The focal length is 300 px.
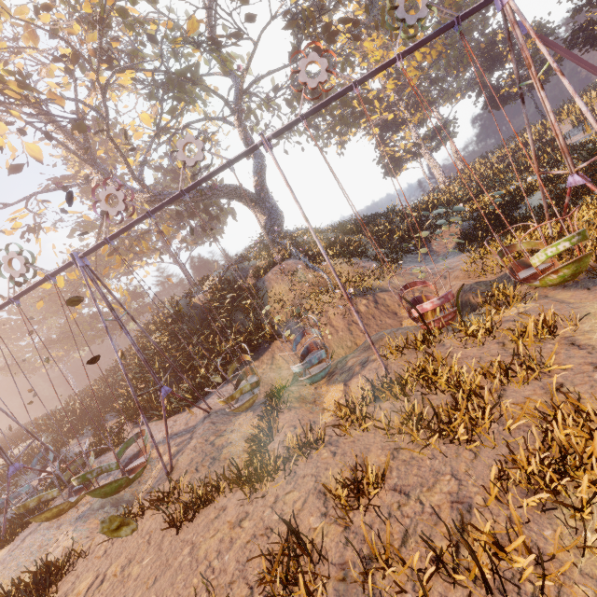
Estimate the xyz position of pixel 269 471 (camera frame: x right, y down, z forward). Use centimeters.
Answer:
(-51, 300, 518)

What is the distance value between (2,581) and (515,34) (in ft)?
57.0

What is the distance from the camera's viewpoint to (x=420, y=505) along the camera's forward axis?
11.5 feet

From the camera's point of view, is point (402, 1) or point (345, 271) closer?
point (402, 1)

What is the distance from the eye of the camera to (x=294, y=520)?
13.8 feet

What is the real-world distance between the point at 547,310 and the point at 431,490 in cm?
431

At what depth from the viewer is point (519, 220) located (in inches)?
511

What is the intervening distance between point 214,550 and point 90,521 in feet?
18.8

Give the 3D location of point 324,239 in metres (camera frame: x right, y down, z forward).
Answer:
(1.67, -3.85, 19.42)

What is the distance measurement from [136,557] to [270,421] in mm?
3319

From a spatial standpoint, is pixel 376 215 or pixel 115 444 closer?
pixel 115 444

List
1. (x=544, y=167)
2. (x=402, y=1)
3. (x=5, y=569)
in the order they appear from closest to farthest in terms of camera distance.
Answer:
(x=402, y=1) < (x=5, y=569) < (x=544, y=167)

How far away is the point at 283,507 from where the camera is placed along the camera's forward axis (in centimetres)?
454

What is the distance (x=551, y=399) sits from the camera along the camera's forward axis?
3393mm

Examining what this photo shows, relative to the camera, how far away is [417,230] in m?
17.6

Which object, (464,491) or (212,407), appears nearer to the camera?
(464,491)

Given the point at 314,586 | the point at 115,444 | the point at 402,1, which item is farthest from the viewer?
the point at 115,444

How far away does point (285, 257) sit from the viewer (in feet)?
60.7

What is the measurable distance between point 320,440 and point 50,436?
22085mm

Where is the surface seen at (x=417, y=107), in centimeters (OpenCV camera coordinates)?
(1513, -2426, 3797)

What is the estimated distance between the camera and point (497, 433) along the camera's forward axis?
3.85 m

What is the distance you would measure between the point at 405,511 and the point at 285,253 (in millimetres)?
15443

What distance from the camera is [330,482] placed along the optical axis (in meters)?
4.52
